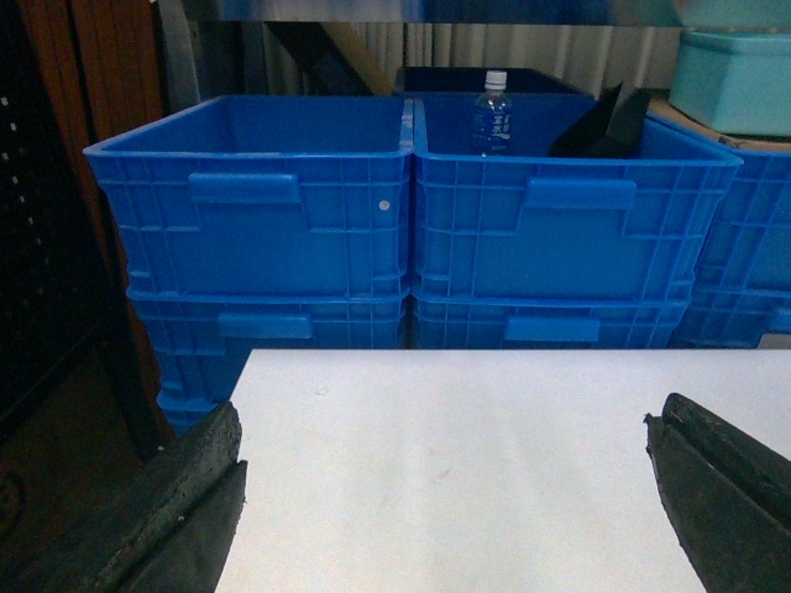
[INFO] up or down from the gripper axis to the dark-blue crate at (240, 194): Down
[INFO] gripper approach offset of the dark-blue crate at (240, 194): 15.0 inches
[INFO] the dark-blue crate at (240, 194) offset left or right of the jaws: Left by 6.4 inches
